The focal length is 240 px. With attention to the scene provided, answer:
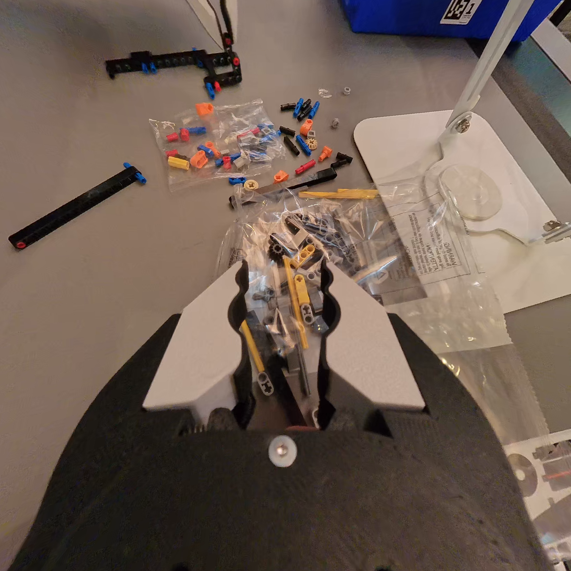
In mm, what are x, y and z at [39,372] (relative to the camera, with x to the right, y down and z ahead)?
(-155, 55, 151)

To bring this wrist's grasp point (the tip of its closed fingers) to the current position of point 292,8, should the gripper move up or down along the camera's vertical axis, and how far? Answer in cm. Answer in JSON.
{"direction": "up", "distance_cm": 35.2}

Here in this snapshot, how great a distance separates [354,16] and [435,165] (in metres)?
0.23

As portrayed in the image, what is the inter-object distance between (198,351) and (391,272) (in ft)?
0.56

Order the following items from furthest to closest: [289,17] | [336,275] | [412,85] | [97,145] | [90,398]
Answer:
[289,17]
[412,85]
[97,145]
[90,398]
[336,275]

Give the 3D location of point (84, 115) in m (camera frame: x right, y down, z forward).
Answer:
(-0.187, -0.157, 0.222)

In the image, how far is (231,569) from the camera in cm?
3.6

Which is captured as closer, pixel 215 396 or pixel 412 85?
pixel 215 396

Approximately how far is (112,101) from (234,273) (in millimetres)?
251

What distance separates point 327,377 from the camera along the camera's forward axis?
0.07 metres

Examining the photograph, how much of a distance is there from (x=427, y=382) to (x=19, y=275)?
0.827ft

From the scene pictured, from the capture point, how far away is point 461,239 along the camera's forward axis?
0.589 feet

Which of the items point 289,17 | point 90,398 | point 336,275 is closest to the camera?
point 336,275

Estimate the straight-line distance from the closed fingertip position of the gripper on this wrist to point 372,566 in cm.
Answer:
13.0

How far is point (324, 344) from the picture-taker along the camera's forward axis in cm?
7.9

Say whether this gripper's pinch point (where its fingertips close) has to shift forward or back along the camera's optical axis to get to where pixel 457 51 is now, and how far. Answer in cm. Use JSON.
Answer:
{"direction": "forward", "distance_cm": 17.1}

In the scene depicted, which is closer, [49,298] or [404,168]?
[49,298]

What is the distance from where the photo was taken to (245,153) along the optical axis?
0.731 ft

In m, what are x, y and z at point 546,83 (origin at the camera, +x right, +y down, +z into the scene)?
(0.350, -0.271, 0.321)

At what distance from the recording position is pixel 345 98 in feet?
0.89

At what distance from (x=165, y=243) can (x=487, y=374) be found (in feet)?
0.87

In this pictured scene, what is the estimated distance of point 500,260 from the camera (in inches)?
8.37

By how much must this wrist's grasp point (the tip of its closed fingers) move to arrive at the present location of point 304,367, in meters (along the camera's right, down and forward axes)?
(0.013, 0.072, 0.014)

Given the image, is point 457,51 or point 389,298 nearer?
point 389,298

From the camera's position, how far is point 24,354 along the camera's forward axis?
154 millimetres

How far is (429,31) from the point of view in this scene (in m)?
0.32

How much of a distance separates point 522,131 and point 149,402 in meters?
0.44
